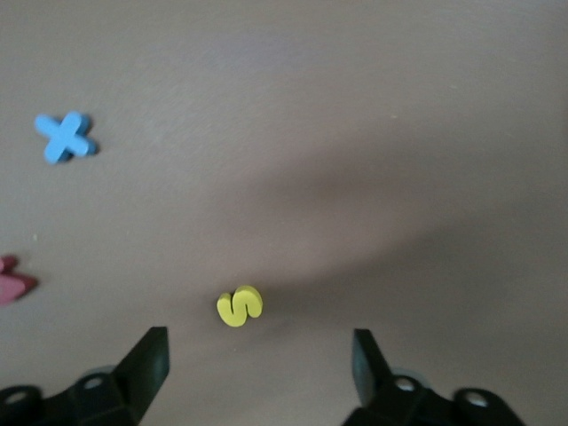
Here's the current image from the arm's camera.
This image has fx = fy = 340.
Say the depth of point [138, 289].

203 mm

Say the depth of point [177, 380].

214 mm

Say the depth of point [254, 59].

179 mm

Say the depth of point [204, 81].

181 mm

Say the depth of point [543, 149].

184 mm

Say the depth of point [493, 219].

192 mm

